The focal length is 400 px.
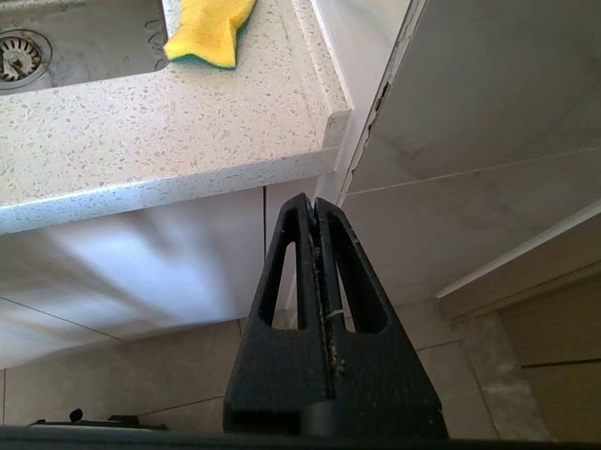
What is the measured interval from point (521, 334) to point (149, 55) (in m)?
1.142

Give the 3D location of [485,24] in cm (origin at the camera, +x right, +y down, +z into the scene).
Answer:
(9.2, -10.0, 20.8)

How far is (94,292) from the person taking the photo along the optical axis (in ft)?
1.924

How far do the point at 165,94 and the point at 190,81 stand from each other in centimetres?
2.3

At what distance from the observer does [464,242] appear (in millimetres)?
701

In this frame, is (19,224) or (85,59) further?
(85,59)

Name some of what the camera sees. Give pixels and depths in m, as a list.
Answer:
- yellow sponge (210,31): 0.329 m

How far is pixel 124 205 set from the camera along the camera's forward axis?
311 millimetres

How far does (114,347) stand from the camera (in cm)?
109.8

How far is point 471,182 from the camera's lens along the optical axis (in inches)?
16.78

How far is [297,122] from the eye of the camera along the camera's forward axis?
1.042 feet

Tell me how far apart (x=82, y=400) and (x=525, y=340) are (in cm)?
120.7

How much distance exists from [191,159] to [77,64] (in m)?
0.499

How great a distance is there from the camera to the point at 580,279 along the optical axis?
0.840 meters

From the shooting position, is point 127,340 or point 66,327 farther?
point 127,340

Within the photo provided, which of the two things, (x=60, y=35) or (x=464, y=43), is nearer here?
(x=464, y=43)

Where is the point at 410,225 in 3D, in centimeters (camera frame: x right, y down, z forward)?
(13.9, 0.1, 52.5)

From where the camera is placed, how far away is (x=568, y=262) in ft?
2.584
